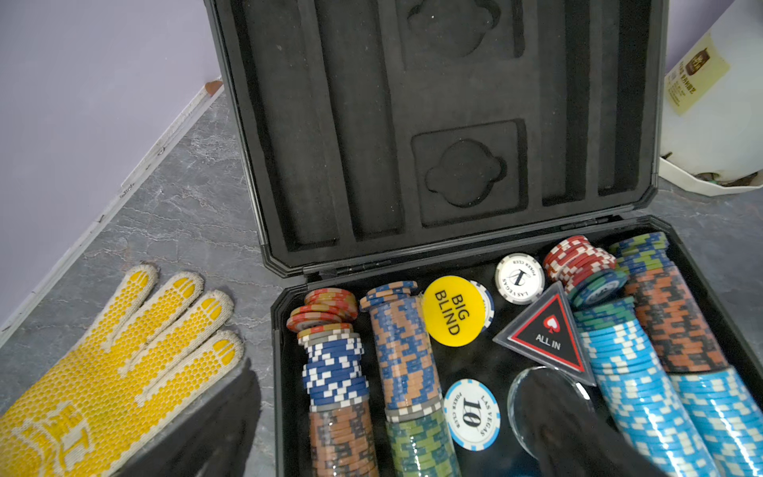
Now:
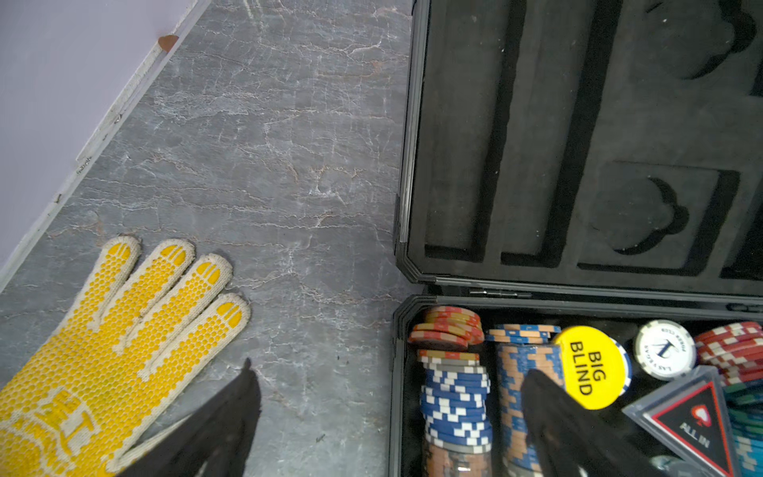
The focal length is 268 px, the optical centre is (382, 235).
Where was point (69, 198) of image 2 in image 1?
[108, 224]
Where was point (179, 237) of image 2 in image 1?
[192, 270]
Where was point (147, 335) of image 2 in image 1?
[149, 362]
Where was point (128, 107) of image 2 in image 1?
[171, 142]
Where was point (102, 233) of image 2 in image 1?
[128, 259]
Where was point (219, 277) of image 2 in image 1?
[220, 313]
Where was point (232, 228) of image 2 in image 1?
[239, 267]
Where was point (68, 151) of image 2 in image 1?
[116, 178]
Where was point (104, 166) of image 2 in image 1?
[140, 198]
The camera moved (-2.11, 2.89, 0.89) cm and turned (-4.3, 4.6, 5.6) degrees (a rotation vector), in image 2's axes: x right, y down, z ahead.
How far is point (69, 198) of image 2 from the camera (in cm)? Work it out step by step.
Same point in image 1: (108, 224)
Lens distortion: small
With the camera's turn undone = (108, 224) rotated by (4.3, -4.6, -5.6) degrees = (58, 232)
Parallax in y = 232 - 198 = 34 px
Pixels from centre = 232 - 235 = -3 px
Depth = (focal length × move down - pixels from centre × move ahead) / parallax = (268 × 2.89 - (-3) × 0.89) / 34 = (774.52 - (-2.67)) / 34 = 777.19 / 34 = 22.9 cm
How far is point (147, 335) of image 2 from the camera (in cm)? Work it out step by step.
Same point in image 1: (149, 362)
Lens distortion: small, but non-square pixels can throw off triangulation
Estimated depth ≈ 19.6 cm
